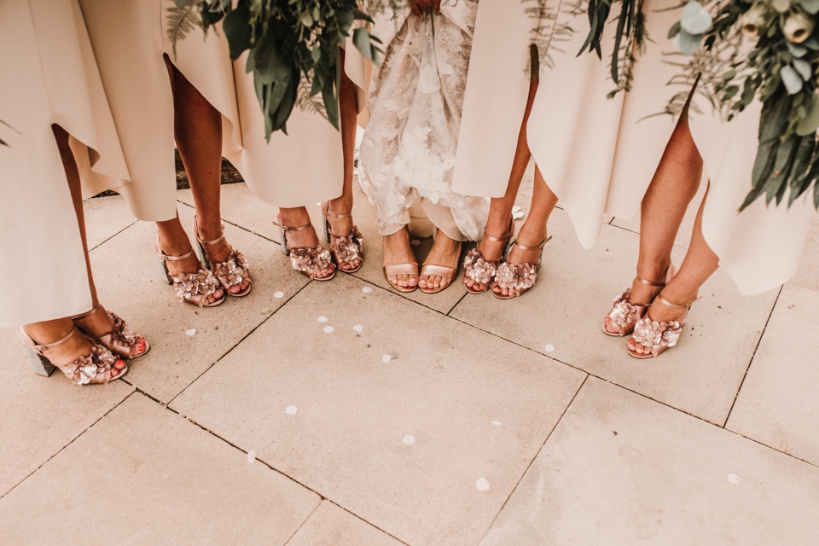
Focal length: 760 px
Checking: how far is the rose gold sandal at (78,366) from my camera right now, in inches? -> approx. 64.5 inches
